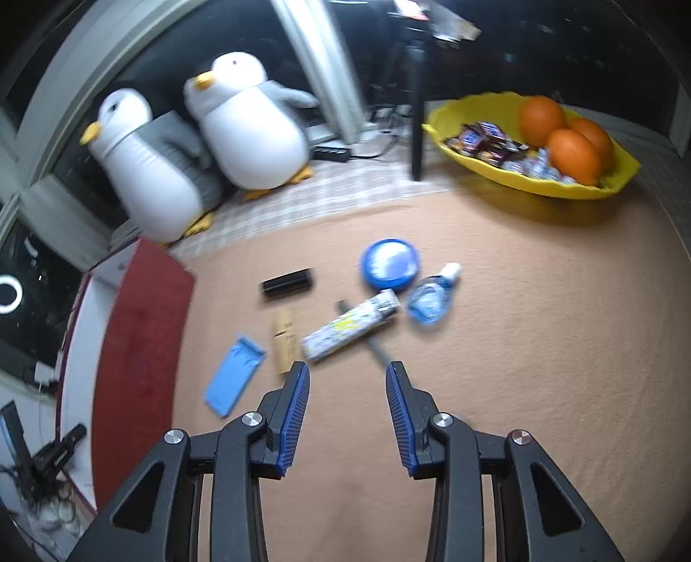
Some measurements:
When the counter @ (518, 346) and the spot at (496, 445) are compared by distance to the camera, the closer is the spot at (496, 445).
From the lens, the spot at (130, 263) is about twenty-one centimetres away.
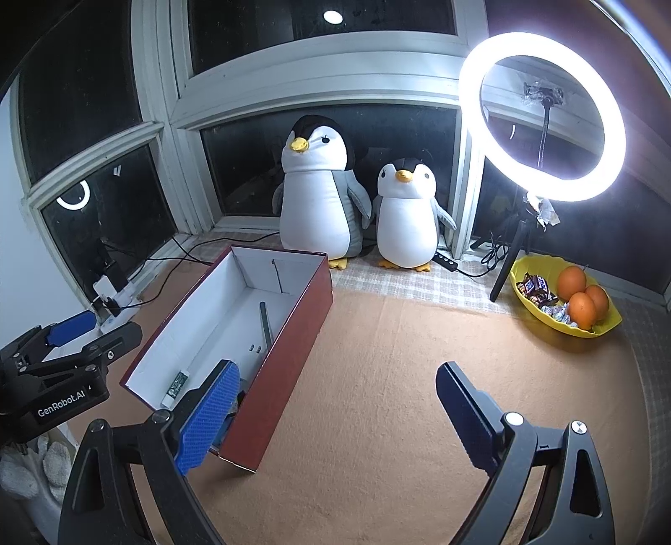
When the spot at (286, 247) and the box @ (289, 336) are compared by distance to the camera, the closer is the box @ (289, 336).
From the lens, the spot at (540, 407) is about twenty-six centimetres away.
